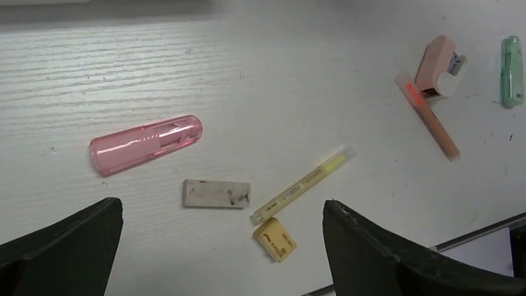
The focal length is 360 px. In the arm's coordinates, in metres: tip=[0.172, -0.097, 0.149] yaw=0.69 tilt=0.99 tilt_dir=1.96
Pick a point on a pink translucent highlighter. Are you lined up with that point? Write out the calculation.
Pink translucent highlighter: pixel (118, 151)
Spot straight below the gripper: (152, 195)
Error right in the picture ~ -0.027 m
Error up in the picture ~ 0.032 m
Picture right, in the arm's axes = (cos(yaw), sin(yaw)) = (cos(0.69), sin(0.69)) = (0.771, 0.637)
Picture up, in the arm's axes = (-sin(yaw), cos(yaw)) = (-0.637, 0.771)
Move = error right * picture right + error up * picture up = -0.027 * (0.771, 0.637) + 0.032 * (-0.637, 0.771) = (-0.041, 0.007) m
New position = tip + move = (0.172, -0.097) + (-0.041, 0.007) = (0.131, -0.090) m
Length of the move = sqrt((-0.041)**2 + 0.007**2) = 0.042 m
Lined up (within 0.02 m)? 0.042 >= 0.02, so no
